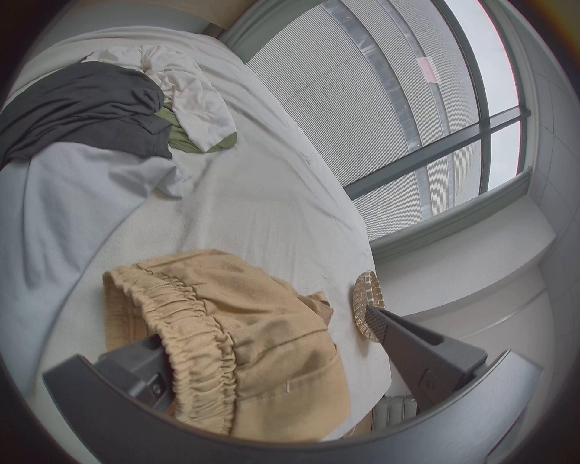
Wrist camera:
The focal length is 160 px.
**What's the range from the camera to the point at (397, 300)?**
147.2 cm.

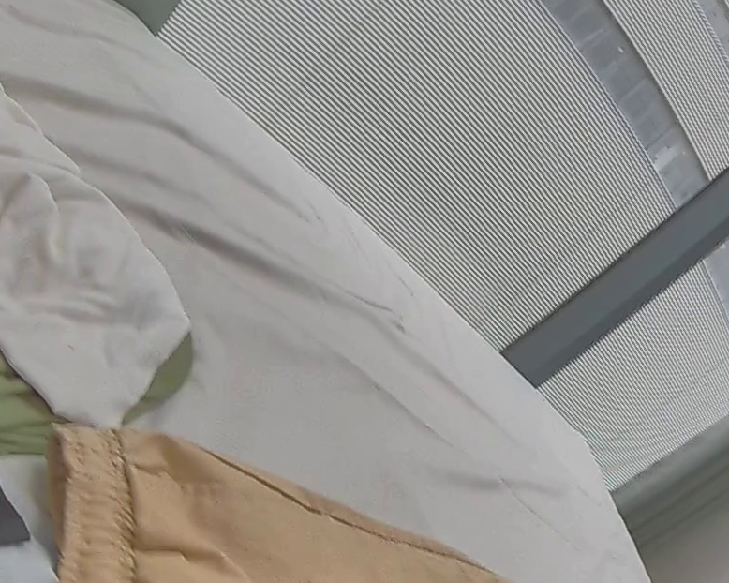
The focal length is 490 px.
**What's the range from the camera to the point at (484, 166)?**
123.7 cm.

